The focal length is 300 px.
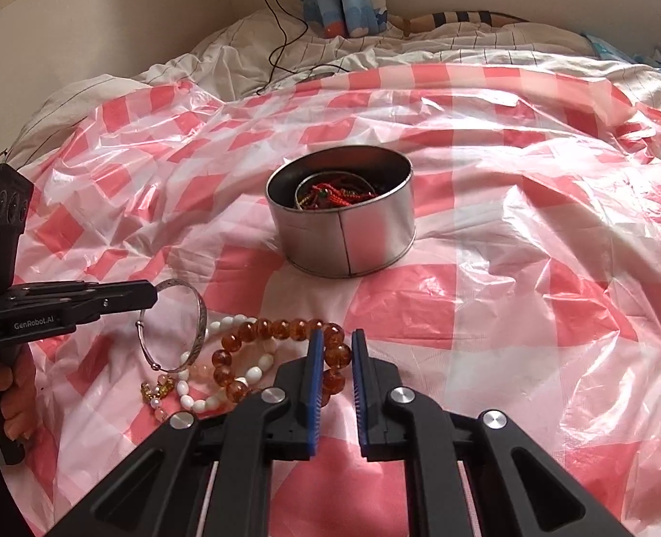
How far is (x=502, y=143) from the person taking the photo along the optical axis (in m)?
0.249

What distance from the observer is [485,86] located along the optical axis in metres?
0.325

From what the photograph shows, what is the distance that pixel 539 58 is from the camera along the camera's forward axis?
14.51 inches

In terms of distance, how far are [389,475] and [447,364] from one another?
5.8cm

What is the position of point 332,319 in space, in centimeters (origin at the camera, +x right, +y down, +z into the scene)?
(0.1, 2.7, 15.7)

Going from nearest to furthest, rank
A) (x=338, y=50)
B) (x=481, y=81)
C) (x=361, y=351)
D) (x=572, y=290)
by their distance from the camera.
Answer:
(x=361, y=351), (x=572, y=290), (x=481, y=81), (x=338, y=50)

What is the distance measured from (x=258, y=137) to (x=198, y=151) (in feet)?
0.325

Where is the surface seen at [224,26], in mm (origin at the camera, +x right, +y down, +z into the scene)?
(-413, -919, 792)

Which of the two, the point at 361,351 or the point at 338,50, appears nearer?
the point at 361,351

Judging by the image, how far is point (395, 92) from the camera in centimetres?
34.8

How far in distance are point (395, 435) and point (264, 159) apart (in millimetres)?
284

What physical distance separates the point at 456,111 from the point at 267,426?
1.223ft

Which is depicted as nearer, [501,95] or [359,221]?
[359,221]

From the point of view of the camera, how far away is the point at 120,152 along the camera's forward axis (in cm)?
34.3

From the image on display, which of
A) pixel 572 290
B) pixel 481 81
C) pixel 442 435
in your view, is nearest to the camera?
pixel 442 435

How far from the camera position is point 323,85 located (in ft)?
1.523

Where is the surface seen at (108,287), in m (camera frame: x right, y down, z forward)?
(-0.147, 0.013, 0.155)

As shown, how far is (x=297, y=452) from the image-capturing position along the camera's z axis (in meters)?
0.065

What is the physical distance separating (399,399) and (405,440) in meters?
0.013

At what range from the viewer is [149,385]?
0.158 meters

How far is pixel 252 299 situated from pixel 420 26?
0.904 m

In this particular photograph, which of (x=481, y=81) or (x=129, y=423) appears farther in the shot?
(x=481, y=81)

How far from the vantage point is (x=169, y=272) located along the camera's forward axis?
223 millimetres
